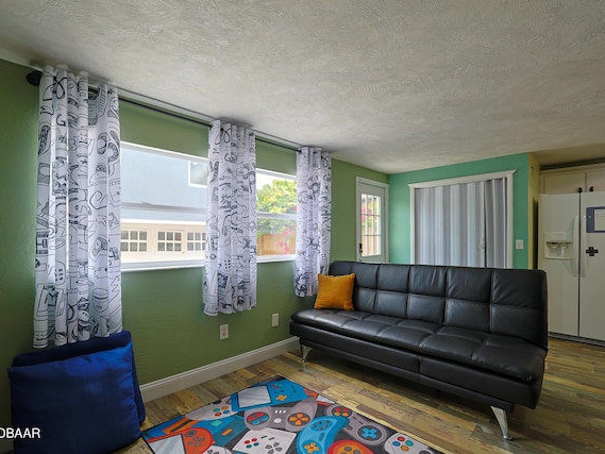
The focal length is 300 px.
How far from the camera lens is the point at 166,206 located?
94.7 inches

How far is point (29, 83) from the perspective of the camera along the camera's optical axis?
179 centimetres

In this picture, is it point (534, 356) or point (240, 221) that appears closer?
point (534, 356)

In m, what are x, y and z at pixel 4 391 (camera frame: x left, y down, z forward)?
(1.71, 0.95, 1.68)

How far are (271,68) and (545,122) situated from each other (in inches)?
99.2

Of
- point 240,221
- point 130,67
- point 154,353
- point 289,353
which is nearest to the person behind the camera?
point 130,67

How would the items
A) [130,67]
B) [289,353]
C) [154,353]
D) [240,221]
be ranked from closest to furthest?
[130,67]
[154,353]
[240,221]
[289,353]

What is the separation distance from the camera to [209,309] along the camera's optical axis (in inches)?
99.7

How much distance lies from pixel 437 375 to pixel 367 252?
252 centimetres

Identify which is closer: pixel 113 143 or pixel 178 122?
pixel 113 143

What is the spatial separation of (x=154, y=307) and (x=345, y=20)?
2261mm

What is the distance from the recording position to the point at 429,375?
7.24 ft

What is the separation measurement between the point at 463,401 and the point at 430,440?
0.62 m

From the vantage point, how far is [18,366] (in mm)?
1618

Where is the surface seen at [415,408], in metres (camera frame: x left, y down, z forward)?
(-0.82, 1.32, 2.21)

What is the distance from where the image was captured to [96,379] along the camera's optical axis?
5.43ft

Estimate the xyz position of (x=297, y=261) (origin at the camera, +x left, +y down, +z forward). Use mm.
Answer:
(64, 381, 3377)

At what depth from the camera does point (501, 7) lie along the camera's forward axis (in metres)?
1.34

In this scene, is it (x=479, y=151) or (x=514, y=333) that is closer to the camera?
(x=514, y=333)

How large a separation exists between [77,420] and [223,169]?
1.91 m

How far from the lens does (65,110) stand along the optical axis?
5.82 feet

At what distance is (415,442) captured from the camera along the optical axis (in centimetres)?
184

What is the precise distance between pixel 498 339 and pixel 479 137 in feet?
6.61
